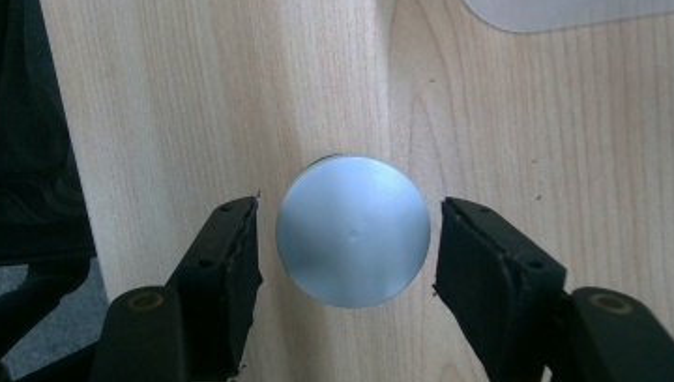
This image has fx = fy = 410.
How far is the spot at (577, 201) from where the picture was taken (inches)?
6.4 inches
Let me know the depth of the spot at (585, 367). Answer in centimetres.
5.9 centimetres
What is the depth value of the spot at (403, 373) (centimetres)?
16.7 centimetres
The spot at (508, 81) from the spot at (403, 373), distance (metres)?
0.122 metres
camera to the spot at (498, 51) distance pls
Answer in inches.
6.1 inches
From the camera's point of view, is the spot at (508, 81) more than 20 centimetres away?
No
